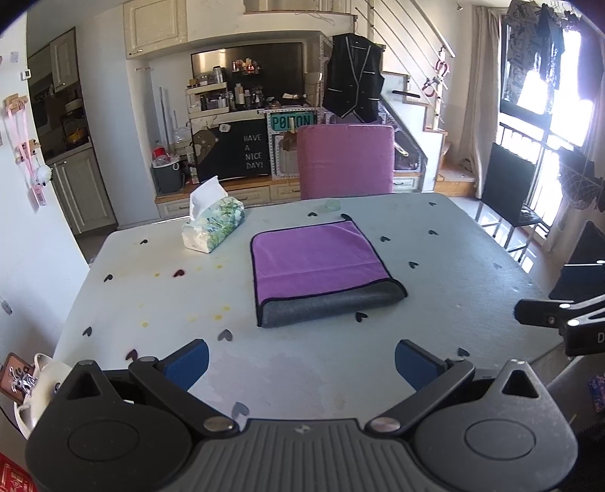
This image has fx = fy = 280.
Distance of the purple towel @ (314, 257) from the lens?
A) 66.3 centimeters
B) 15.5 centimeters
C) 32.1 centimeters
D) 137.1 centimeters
A
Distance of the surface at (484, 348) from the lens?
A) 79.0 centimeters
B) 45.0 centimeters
B
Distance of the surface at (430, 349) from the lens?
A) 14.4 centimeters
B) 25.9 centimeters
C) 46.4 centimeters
C
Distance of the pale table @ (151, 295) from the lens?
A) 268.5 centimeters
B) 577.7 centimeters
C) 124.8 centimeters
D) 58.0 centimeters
D
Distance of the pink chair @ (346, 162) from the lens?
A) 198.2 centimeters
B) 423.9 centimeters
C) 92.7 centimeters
A
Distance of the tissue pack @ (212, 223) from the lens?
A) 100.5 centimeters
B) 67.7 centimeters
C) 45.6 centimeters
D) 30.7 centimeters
B
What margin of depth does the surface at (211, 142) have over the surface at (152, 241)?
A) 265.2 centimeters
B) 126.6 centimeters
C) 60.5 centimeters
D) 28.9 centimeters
B
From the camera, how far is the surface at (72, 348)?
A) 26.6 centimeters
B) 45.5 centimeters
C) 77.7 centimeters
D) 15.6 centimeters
B
